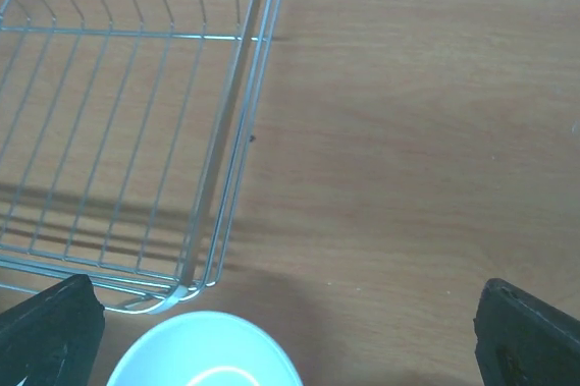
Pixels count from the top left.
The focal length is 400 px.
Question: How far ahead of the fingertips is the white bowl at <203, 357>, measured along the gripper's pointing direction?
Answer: 100mm.

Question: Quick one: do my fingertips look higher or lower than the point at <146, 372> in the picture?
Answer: Higher.

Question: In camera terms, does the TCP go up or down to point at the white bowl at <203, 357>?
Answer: Down.

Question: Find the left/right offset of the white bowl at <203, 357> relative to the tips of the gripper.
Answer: 54mm left.

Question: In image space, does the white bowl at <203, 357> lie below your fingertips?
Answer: Yes.

